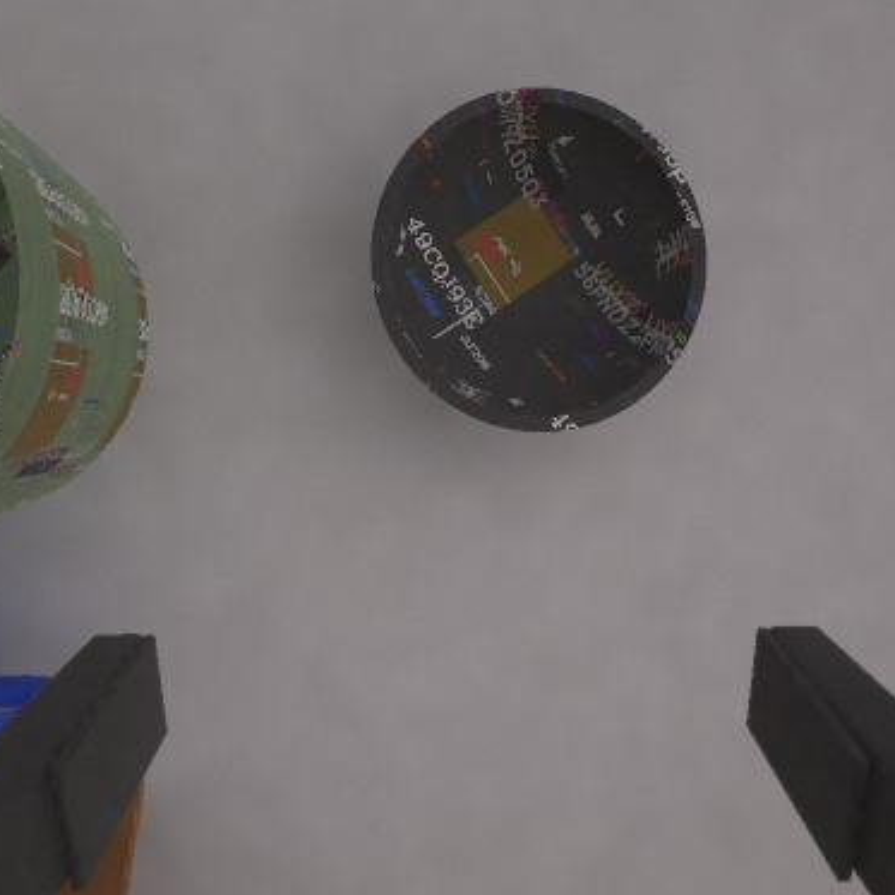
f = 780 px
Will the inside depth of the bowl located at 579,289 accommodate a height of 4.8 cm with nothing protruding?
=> Nope.
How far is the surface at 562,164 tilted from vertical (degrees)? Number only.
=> 49
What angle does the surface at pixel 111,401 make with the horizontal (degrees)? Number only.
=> 89
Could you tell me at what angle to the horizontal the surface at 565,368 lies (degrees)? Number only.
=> 36
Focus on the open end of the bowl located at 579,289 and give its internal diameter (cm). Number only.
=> 9.9
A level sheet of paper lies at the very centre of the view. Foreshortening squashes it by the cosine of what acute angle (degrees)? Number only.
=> 7
